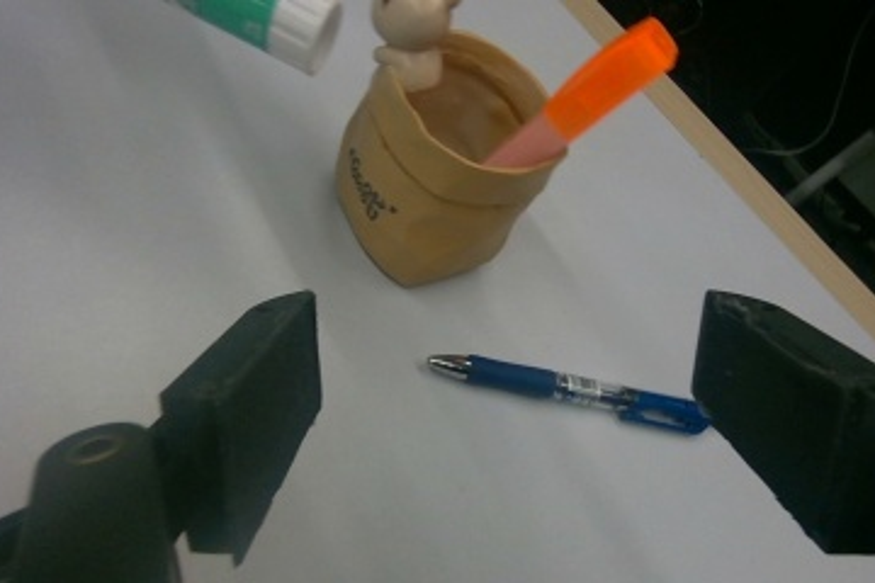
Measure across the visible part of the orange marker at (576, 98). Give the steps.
Real size ≈ 1.5 cm
Edge pixels: (565, 83), (594, 122)
Apparent size = √((594 − 565)² + (122 − 83)²) = 49 px
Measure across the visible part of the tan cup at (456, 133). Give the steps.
Real size ≈ 9.7 cm
Edge pixels: (371, 255), (509, 58)
Apparent size = √((509 − 371)² + (255 − 58)²) = 241 px
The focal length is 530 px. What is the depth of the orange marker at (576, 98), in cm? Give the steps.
Distance from the camera = focal length × real size ÷ apparent size = 530 × 1.5 ÷ 49 = 16.2 cm
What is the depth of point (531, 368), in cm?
21.7
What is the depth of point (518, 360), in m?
0.23
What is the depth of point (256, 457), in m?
0.07
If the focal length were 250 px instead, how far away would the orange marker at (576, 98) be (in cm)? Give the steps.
Distance from the camera = focal length × real size ÷ apparent size = 250 × 1.5 ÷ 49 = 7.7 cm
